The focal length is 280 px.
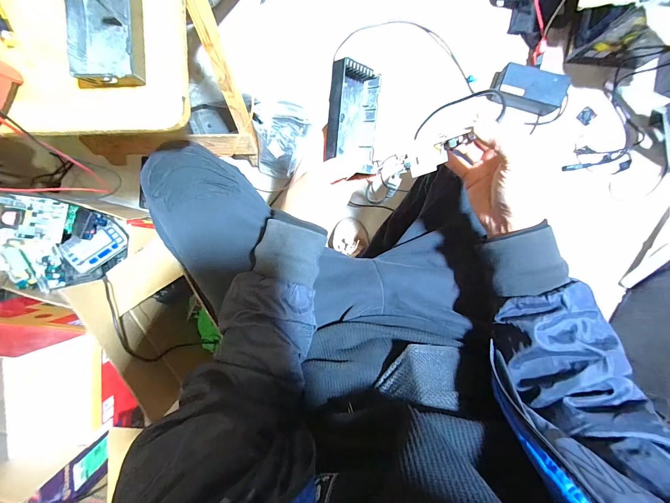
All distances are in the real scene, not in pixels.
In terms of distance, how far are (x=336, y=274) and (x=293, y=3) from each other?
84.3 cm

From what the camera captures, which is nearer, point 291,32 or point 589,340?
point 589,340

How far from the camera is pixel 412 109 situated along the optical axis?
0.857 m

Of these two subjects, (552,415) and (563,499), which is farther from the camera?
(552,415)

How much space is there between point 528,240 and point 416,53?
2.369ft

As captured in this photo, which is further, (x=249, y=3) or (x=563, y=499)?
(x=249, y=3)

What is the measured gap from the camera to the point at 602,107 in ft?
2.452

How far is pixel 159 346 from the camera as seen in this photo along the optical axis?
2.126 feet

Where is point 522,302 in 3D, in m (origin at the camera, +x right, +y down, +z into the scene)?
(0.210, 0.057, 0.319)

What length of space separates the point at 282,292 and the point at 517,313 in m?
0.273

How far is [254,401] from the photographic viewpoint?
30.6 cm

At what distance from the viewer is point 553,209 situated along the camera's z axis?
86.9 cm

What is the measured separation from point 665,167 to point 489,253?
2.722 feet

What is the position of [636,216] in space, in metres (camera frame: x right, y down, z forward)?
(0.842, -0.098, 0.795)

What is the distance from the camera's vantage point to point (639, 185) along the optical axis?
2.557 feet

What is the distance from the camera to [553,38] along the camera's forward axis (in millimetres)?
739

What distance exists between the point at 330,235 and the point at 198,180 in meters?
0.483

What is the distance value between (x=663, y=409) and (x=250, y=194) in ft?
3.277

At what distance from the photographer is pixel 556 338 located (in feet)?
0.987

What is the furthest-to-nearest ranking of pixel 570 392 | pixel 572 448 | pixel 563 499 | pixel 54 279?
pixel 54 279 → pixel 570 392 → pixel 572 448 → pixel 563 499

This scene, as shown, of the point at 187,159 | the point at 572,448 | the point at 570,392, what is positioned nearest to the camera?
the point at 572,448

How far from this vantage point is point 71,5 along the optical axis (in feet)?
0.964

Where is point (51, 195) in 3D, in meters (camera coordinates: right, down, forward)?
(-0.777, -0.154, 0.779)
